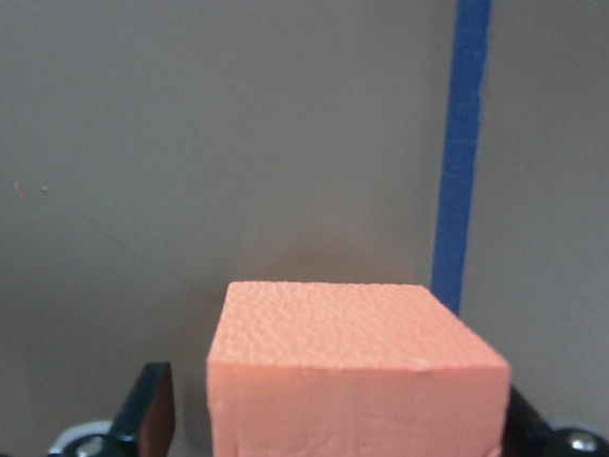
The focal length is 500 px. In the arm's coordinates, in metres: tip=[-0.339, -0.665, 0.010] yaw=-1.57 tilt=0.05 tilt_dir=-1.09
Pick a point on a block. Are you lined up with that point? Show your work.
Block: at (357, 397)
Going straight down, the gripper lands at: (316, 377)
Offset right in the image ≈ 0.003 m
Offset up in the image ≈ 0.022 m, after correcting for the viewing angle (in raw pixels, the point is below the landing spot)
Image right, in the arm's axes = (cos(yaw), sin(yaw)) = (cos(-1.57), sin(-1.57)) = (0.001, -1.000)
Image up, in the arm's axes = (-sin(yaw), cos(yaw)) = (1.000, 0.001)
Move = offset right × image right + offset up × image up = 0.003 × (0.001, -1.000) + 0.022 × (1.000, 0.001) = (0.022, -0.003) m
Target = tip + move = (-0.339, -0.665) + (0.022, -0.003) = (-0.317, -0.668) m
Distance to move = √(0.022² + (-0.003)²) = 0.022 m
Lined up (within 0.02 m)? 0.022 ≥ 0.02, so no
